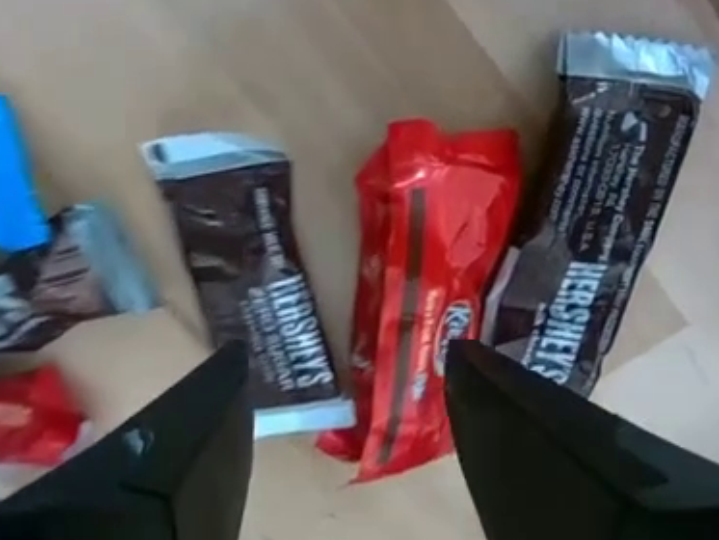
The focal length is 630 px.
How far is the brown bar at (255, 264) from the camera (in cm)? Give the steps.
Physical size ≈ 7.6 cm
Edge pixels: (208, 134), (316, 431)
Apparent size = √((316 - 208)² + (431 - 134)²) = 316 px
Depth = focal length · physical size / apparent size = 630 · 7.6 / 316 = 15.2 cm
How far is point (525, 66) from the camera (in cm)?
12.6
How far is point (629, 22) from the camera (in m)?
0.121
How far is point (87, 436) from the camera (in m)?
0.166
